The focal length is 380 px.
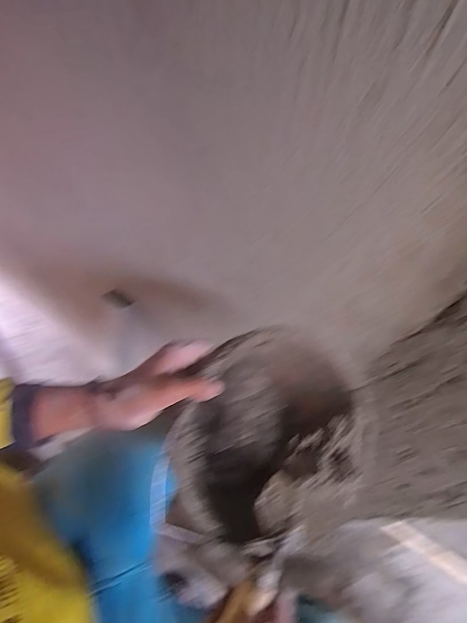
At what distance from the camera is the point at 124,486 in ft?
1.80

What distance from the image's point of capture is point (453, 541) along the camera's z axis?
1.73 metres

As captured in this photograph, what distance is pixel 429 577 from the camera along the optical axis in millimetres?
1575

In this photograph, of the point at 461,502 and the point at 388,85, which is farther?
the point at 461,502

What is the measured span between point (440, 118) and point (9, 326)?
239.9 centimetres

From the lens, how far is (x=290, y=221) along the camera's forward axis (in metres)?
0.44

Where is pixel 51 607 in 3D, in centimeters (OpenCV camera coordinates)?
(-13.4, 21.7, 28.6)

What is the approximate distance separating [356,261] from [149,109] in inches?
12.29

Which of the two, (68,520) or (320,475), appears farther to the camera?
(68,520)

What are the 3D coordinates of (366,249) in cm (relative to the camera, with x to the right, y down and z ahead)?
(14.5, -6.7, 41.5)

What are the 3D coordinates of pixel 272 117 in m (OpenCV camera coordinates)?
(0.038, -0.188, 0.371)

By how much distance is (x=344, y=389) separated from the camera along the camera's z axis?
490 mm

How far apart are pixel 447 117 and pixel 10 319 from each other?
2.38 meters

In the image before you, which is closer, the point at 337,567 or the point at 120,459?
the point at 120,459

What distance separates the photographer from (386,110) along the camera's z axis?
295 mm

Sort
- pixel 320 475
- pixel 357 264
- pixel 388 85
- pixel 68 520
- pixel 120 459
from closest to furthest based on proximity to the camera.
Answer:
pixel 388 85 < pixel 320 475 < pixel 357 264 < pixel 68 520 < pixel 120 459

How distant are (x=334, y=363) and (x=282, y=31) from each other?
0.35m

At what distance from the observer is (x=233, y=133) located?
41.8cm

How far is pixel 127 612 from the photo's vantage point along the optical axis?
1.583 feet

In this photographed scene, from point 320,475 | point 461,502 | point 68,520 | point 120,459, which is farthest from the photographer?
point 461,502

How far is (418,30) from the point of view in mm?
247

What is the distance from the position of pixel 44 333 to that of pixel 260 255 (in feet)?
6.62

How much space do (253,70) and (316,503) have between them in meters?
0.41
